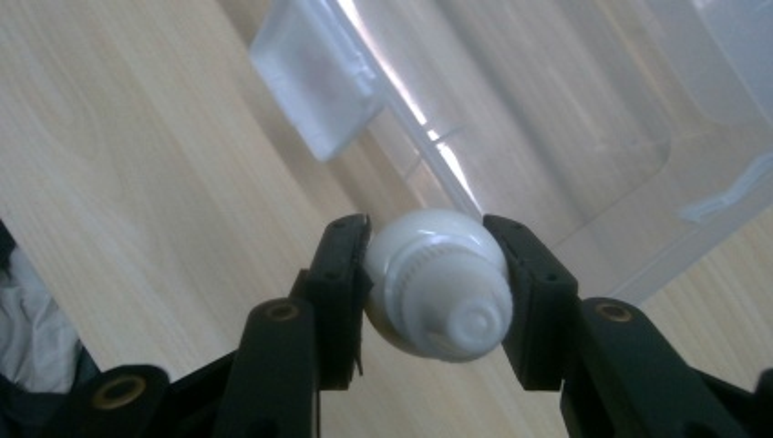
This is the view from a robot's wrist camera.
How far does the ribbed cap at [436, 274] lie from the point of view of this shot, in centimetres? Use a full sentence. The ribbed cap at [436, 274] is at a depth of 7.4 centimetres.
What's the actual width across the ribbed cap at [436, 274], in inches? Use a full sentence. Side to side, the width of the ribbed cap at [436, 274] is about 0.9 inches.
